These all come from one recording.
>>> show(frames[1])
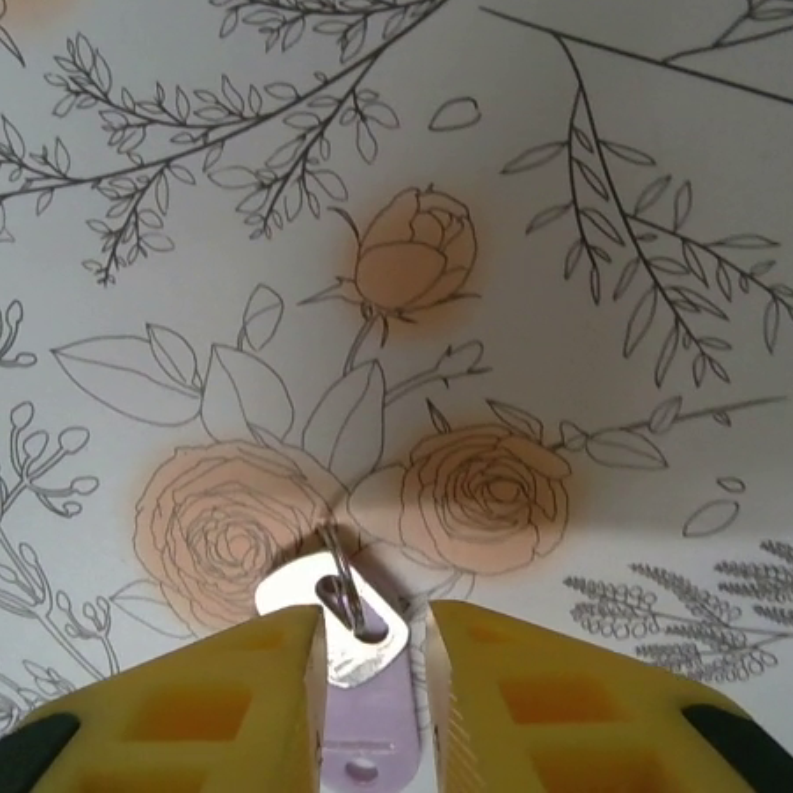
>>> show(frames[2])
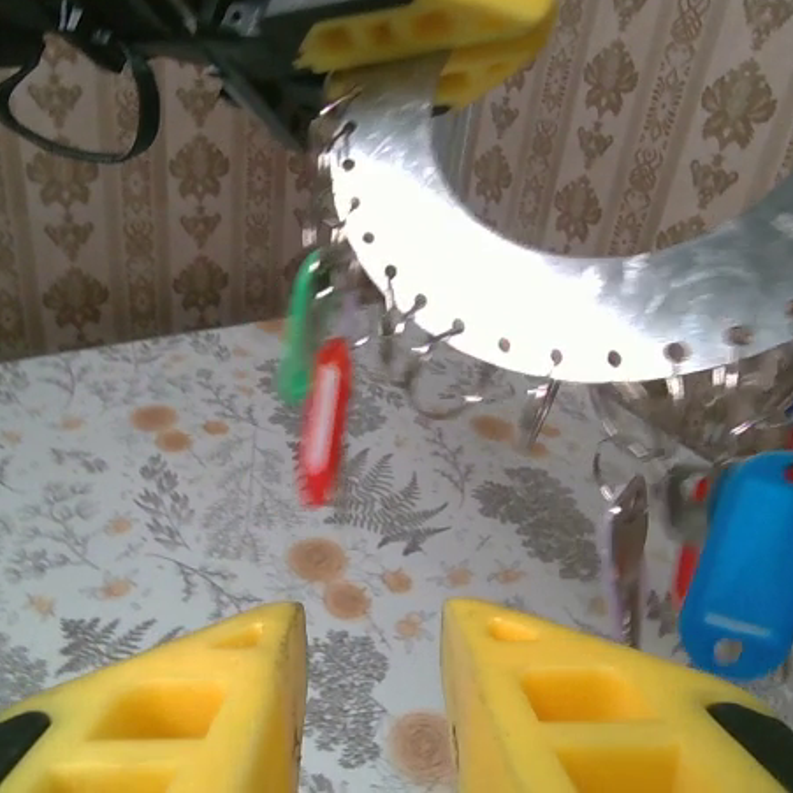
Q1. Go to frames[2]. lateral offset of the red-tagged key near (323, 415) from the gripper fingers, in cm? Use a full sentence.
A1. I need to move sideways to line up with the red-tagged key near (323, 415), and the move is 1.2 centimeters left.

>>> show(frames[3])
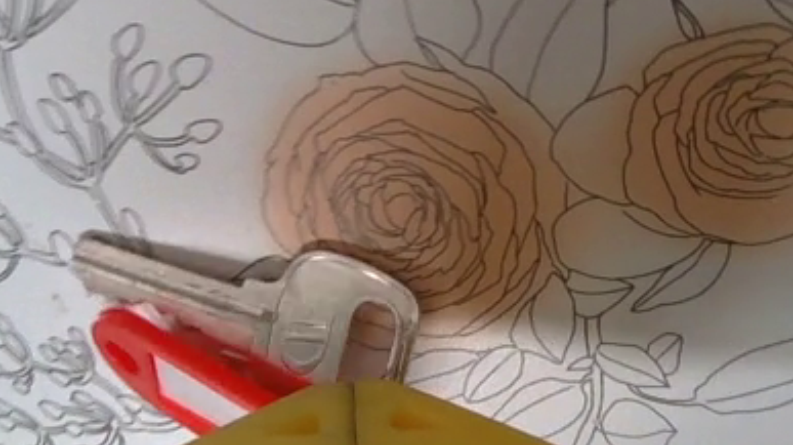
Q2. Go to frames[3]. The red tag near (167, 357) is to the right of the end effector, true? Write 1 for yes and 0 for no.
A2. 0

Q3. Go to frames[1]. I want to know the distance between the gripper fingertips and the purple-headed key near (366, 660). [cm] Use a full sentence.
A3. Measured from the fingertips, the purple-headed key near (366, 660) is 3.0 centimeters away.

